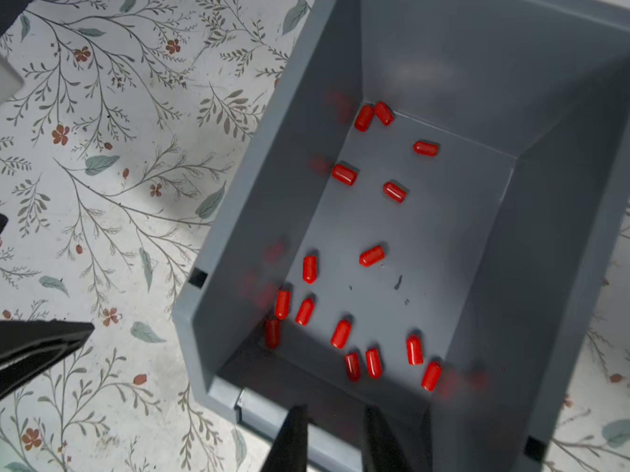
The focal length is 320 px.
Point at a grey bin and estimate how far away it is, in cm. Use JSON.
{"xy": [518, 72], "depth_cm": 17.7}
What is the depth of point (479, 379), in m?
0.164
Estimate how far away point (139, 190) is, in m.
0.269
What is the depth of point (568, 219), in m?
0.143
